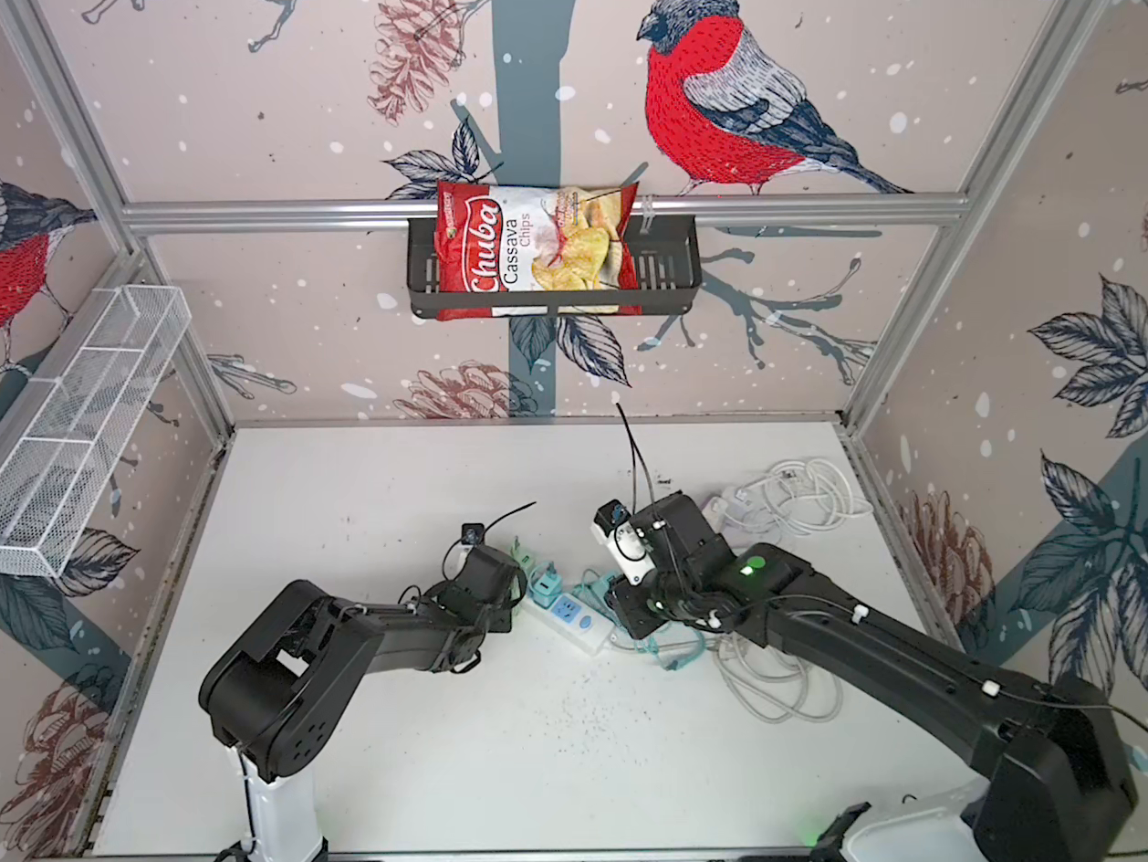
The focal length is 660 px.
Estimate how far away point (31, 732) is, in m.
0.78
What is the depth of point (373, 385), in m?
1.24
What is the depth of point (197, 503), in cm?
119.5
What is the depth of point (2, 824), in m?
0.74
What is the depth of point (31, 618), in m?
0.80
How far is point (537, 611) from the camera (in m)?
0.96
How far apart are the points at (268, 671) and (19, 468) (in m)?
0.43
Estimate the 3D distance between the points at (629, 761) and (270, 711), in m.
0.52
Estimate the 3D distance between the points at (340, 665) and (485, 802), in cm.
42.3
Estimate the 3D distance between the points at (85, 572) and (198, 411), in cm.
41.4
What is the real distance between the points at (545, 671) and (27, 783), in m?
0.64
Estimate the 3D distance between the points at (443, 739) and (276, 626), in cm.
41.6
